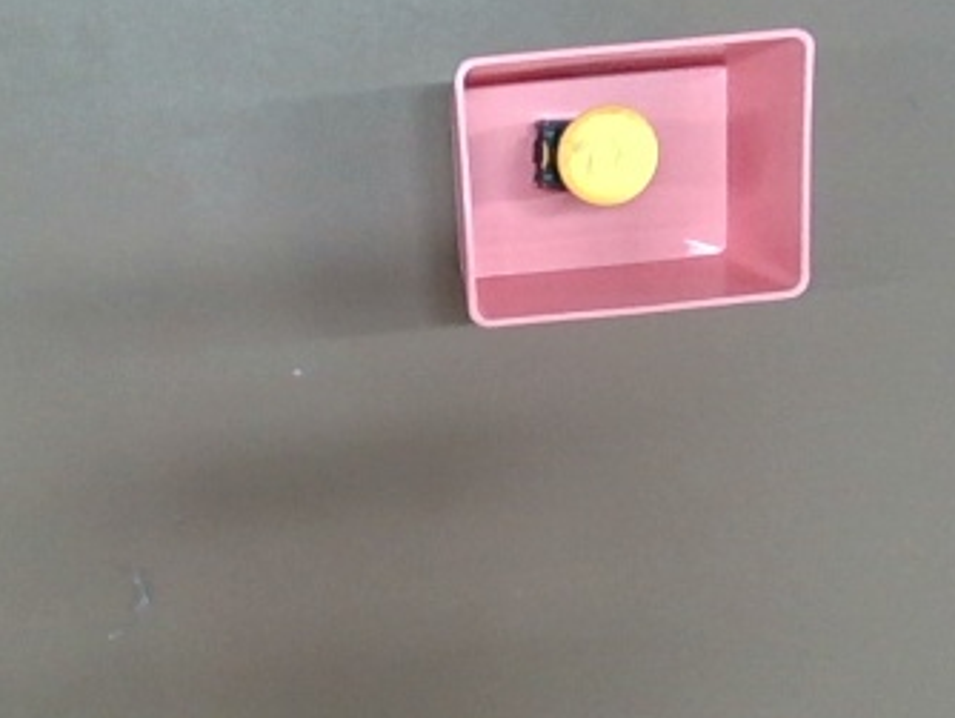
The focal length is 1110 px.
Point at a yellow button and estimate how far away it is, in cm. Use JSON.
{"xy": [607, 155], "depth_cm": 43.4}
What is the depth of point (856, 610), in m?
0.583
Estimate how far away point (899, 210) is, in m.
0.528
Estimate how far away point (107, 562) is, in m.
0.562
